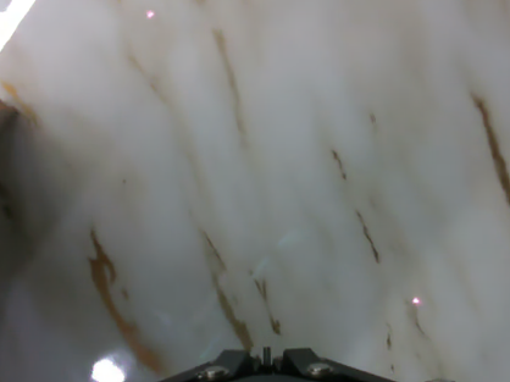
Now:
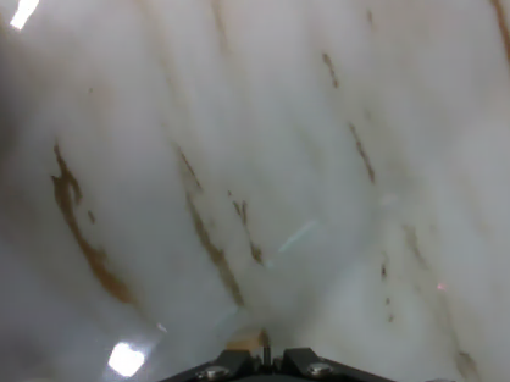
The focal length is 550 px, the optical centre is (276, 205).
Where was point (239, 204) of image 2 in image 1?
[260, 282]
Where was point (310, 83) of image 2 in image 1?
[321, 176]
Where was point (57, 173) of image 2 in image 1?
[94, 256]
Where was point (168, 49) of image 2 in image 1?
[193, 144]
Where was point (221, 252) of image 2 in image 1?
[243, 324]
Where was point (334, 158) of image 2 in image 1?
[343, 241]
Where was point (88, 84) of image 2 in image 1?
[120, 175]
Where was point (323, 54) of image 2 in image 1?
[333, 151]
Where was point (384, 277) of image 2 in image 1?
[389, 346]
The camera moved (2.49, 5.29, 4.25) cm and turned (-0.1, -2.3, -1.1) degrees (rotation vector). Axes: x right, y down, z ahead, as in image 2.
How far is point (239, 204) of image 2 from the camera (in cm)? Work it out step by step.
In image 1: (260, 282)
Lens distortion: small
With the camera's turn undone = (260, 282) rotated by (0.1, 2.3, 1.1) degrees = (281, 281)
Shift in y = 281 - 204 = 77 px
Pixels from centre = 281 - 205 = 76 px
Depth = (focal length * move down - pixels from centre * move ahead) / shift = (550 * 5.29 - 76 * 4.25) / 77 = (2909.5 - 323) / 77 = 2586.5 / 77 = 33.6 cm
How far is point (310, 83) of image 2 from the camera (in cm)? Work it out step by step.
In image 1: (321, 176)
Lens distortion: small
With the camera's turn undone = (321, 176) rotated by (0.1, 2.3, 1.1) degrees = (344, 176)
Shift in y = 176 - 83 = 93 px
Pixels from centre = 176 - 205 = -29 px
Depth = (focal length * move down - pixels from centre * move ahead) / shift = (550 * 5.29 - (-29) * 4.25) / 93 = (2909.5 - (-123.25)) / 93 = 3032.75 / 93 = 32.6 cm
